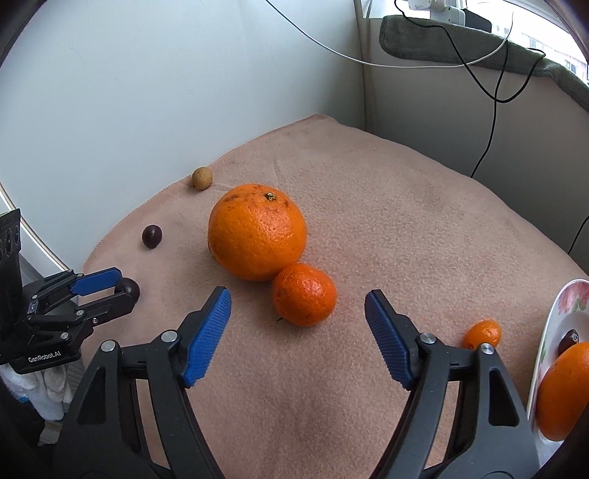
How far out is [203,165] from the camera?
0.29m

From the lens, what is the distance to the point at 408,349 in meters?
0.06

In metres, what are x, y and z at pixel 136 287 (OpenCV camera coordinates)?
(-0.150, 0.051, 0.170)

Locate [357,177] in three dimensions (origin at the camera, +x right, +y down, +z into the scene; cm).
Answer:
(6.6, -5.9, 23.2)

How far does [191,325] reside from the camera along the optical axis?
78 millimetres

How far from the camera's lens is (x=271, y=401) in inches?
4.26

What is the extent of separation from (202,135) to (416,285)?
29.8 cm

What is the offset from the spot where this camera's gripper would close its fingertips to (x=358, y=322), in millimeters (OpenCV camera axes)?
(40, 23, 7)

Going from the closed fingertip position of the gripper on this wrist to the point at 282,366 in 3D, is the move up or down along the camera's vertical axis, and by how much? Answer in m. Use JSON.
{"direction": "down", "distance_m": 0.046}

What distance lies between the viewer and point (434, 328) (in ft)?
0.39

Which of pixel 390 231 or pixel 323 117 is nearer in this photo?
pixel 390 231

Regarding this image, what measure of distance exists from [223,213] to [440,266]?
0.535ft

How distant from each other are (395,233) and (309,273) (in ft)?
0.29

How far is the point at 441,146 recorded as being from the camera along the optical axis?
32.9 cm

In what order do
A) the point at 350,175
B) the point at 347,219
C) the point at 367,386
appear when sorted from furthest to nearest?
the point at 350,175 → the point at 347,219 → the point at 367,386

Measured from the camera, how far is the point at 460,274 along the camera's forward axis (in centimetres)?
13.9

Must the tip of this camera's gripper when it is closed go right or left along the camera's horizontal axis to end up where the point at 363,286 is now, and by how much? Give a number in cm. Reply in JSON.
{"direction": "right", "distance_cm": 4.7}

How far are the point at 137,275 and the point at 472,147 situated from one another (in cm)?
50.3

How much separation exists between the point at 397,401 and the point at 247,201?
0.16 m

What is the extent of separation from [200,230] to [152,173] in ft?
0.39

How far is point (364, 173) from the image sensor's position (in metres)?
0.23

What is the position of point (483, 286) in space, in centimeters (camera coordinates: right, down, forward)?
(14.5, 4.2, 12.7)

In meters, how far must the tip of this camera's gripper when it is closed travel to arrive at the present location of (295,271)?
0.01

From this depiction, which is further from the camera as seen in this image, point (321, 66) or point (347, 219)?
point (321, 66)

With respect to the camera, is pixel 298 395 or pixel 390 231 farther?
pixel 390 231

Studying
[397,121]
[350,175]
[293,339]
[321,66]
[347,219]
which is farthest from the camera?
[397,121]

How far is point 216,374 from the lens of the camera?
0.12 m
